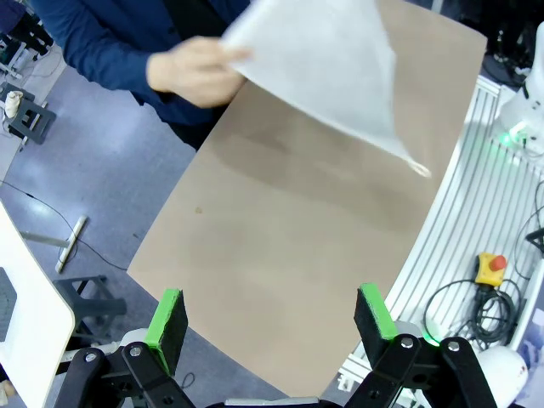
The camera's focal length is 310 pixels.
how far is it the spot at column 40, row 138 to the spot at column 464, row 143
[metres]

3.22 meters

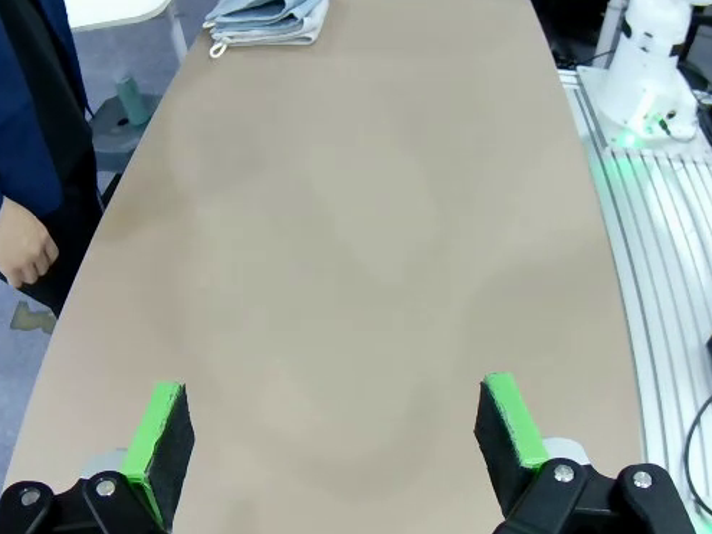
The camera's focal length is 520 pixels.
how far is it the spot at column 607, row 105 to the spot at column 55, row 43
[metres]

0.90 meters

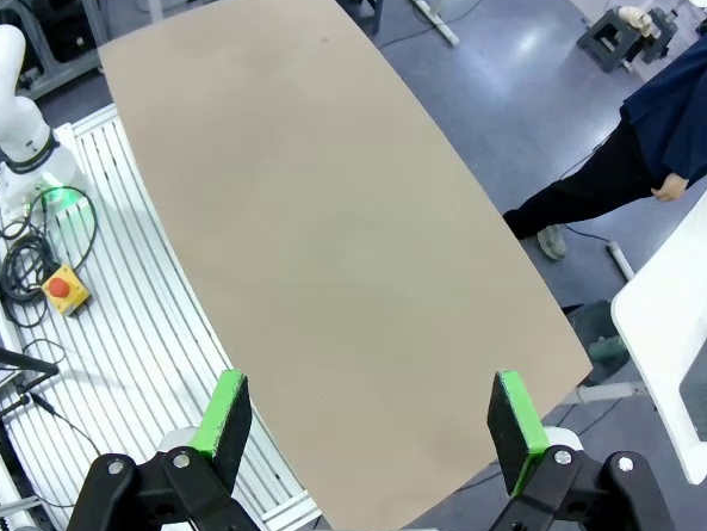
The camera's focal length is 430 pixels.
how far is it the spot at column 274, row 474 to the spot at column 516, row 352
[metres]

0.52 meters

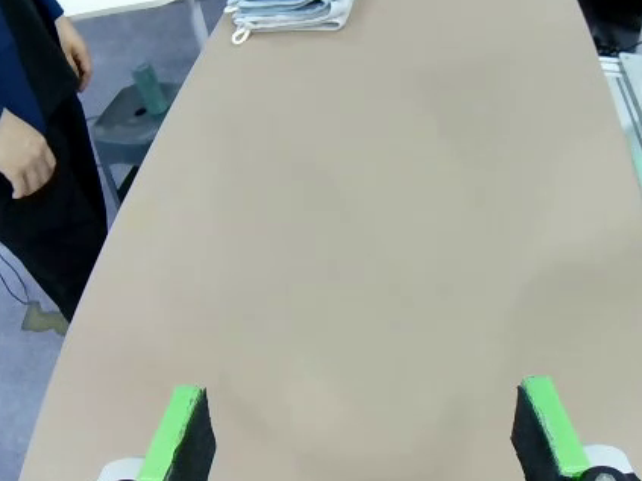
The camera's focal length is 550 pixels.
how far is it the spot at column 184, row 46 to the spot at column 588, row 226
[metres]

2.37 meters

